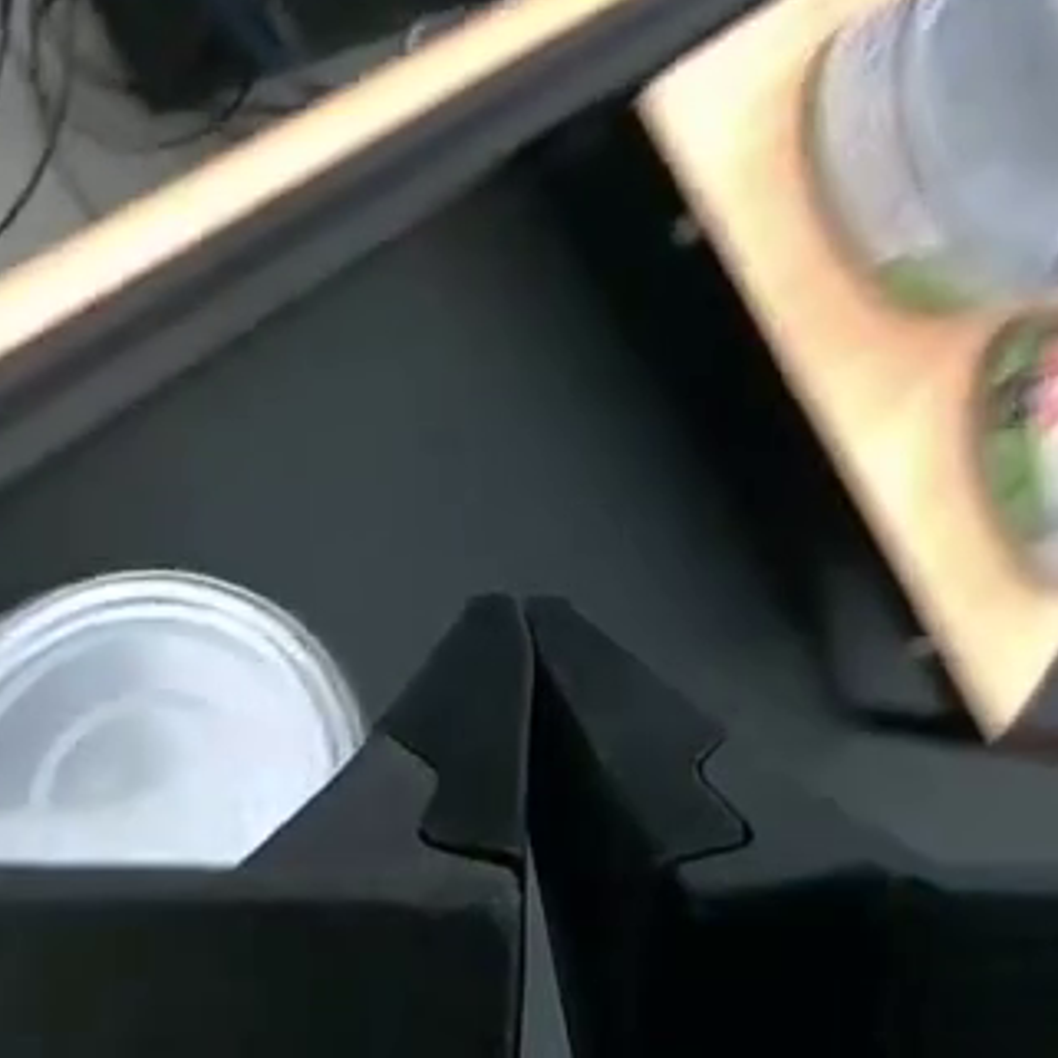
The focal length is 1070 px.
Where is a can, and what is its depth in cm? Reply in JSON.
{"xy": [957, 123], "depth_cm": 25.2}
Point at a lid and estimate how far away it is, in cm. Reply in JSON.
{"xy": [1016, 146], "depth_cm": 26.4}
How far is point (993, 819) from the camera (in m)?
0.35
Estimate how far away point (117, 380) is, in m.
0.21
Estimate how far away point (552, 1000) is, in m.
0.26
